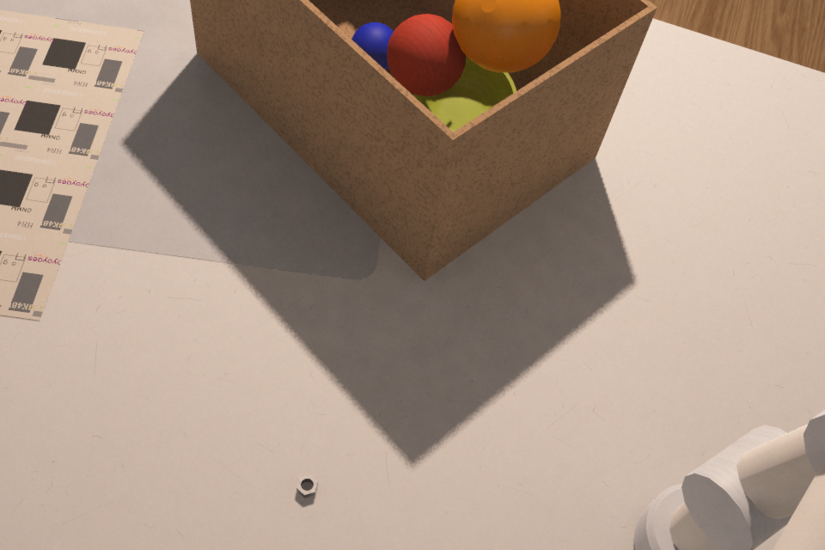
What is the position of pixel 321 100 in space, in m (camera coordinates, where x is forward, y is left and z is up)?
(0.705, 0.067, 0.128)

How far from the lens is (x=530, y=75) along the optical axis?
82.0 centimetres

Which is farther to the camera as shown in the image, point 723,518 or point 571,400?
point 571,400

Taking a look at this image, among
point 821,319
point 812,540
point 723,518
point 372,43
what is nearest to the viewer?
point 812,540

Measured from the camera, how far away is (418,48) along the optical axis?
27.49 inches

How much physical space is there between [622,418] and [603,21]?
0.296m

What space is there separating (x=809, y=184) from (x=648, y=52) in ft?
0.627

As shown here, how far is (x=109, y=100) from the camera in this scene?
2.634 feet

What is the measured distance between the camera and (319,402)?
0.678 metres

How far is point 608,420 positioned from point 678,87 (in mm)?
348

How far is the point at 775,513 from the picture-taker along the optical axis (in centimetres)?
51.1

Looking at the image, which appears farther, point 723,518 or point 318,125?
point 318,125

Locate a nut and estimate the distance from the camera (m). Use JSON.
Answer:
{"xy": [307, 479], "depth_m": 0.643}

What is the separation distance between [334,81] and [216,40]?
17.3 centimetres

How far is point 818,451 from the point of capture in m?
0.437

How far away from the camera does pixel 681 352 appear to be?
2.388ft

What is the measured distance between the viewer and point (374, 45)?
2.658 ft

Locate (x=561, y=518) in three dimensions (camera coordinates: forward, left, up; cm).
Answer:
(65.0, -10.2, -16.6)
